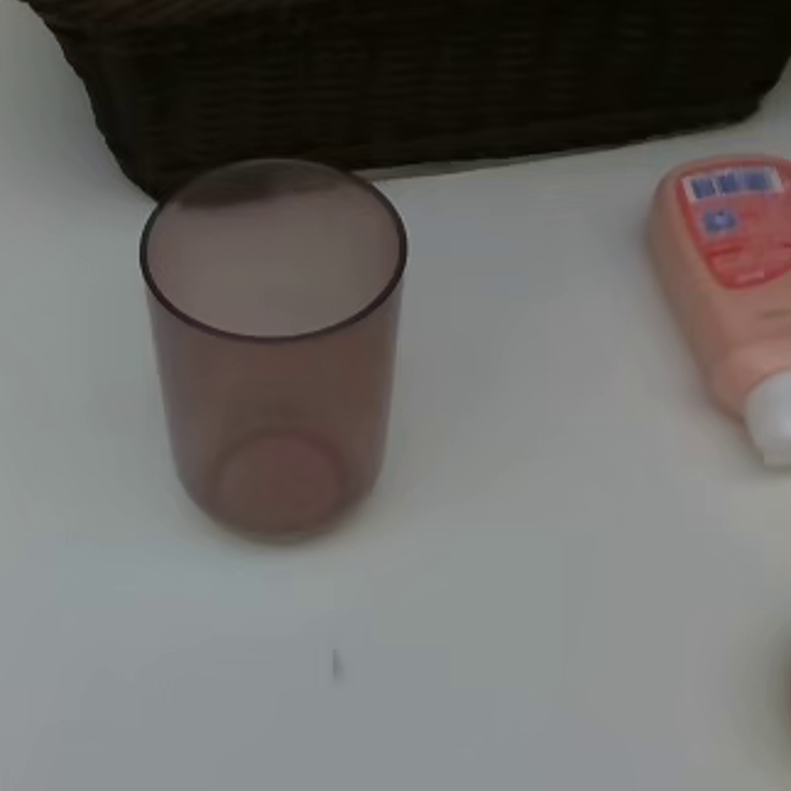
### I'm about to grab the cup. How wide is it (mm)? Number only.
62

### How much length does the cup have (mm)? Number only.
107

### What's the range from the camera to the cup (mm)? Number only.
357

